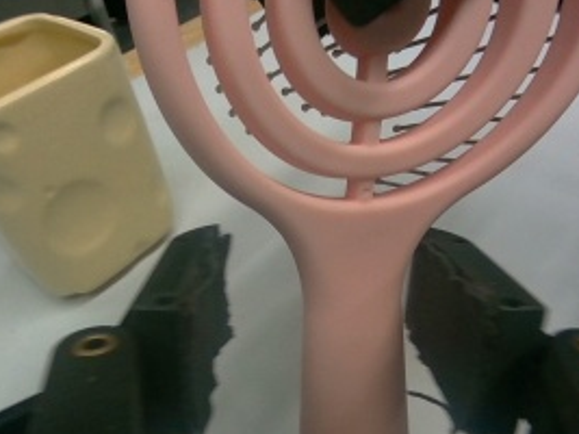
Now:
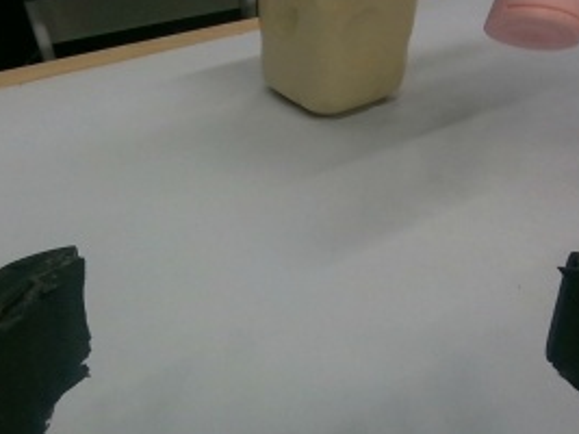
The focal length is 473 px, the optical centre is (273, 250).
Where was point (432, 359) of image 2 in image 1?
out of view
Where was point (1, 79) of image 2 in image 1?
out of view
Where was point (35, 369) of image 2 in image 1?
on the gripper
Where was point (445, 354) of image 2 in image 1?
out of view
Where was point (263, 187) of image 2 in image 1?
out of view
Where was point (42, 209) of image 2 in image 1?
out of view
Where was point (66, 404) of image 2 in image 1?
out of view
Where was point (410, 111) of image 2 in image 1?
hidden
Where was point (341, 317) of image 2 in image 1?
out of view
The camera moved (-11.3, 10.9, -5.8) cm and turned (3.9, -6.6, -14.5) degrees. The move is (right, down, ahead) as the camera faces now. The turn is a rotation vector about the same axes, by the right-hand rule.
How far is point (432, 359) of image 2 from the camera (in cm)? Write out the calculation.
In image 1: out of view, so can't triangulate
Depth ≈ 17.7 cm
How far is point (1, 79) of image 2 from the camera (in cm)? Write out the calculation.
In image 1: out of view, so can't triangulate
Depth ≈ 42.9 cm
